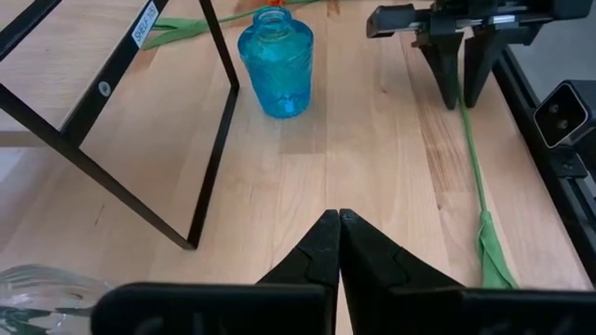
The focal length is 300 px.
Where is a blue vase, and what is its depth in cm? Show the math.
Pixel: (276, 40)
Endpoints: (244, 62), (311, 62)
Span in the image = 311 - 244 = 67 px
True span ≈ 6.3 cm
Distance = focal length · true span / span in the image = 300 · 6.3 / 67 = 28.2 cm
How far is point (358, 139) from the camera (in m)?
0.306
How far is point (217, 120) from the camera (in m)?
0.337
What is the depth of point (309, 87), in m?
0.318
